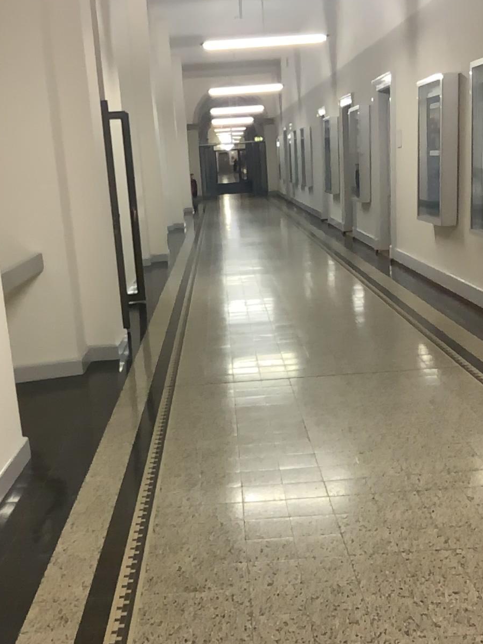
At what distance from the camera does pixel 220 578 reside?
10.5ft

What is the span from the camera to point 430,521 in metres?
3.58

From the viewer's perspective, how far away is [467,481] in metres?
3.99

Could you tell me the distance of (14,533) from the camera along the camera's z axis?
12.2ft

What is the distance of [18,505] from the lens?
403 cm

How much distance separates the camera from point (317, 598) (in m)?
3.01

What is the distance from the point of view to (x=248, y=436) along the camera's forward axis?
4817 millimetres
